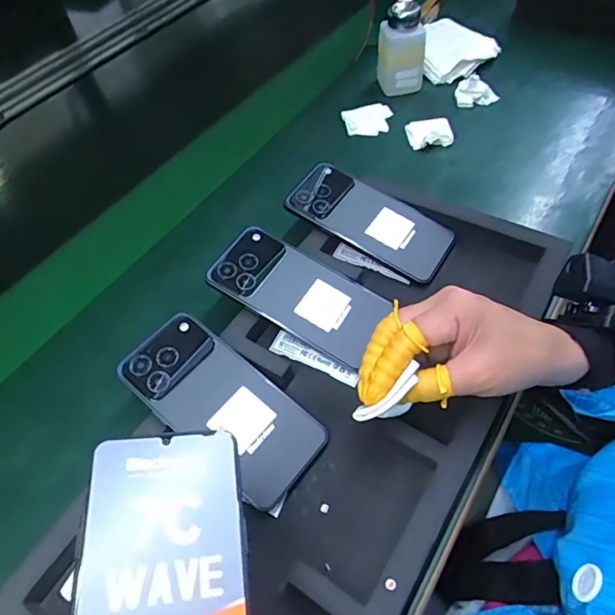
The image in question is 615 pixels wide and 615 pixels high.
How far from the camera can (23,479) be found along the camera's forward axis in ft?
1.280

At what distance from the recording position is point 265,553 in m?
0.324

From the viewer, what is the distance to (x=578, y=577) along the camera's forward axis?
0.256 metres

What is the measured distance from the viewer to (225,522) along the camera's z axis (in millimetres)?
236

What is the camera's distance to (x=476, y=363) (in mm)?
293

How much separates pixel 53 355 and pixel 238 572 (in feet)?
1.038

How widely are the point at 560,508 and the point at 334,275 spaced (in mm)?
306

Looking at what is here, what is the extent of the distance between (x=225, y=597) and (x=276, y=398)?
169 millimetres

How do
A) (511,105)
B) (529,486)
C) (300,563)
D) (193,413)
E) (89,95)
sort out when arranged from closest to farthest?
(300,563), (193,413), (529,486), (511,105), (89,95)

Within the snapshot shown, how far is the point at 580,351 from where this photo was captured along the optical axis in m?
0.310

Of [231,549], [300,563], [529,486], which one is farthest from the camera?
[529,486]

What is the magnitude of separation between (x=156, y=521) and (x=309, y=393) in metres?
0.182

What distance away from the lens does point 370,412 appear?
30.5 centimetres

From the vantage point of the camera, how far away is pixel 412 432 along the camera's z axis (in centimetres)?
34.4

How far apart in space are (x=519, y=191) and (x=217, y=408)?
39.1 cm

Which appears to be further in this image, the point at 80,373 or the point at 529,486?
the point at 529,486

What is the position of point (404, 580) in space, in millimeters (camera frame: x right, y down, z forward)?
(59, 167, 291)

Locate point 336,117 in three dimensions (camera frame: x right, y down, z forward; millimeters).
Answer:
(38, -250, 628)

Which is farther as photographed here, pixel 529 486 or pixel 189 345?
pixel 529 486

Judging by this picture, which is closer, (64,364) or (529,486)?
(64,364)

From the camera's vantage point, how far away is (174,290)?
1.563 feet

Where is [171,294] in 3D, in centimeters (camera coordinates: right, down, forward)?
(-13.5, -1.2, 47.3)

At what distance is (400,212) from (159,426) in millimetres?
301
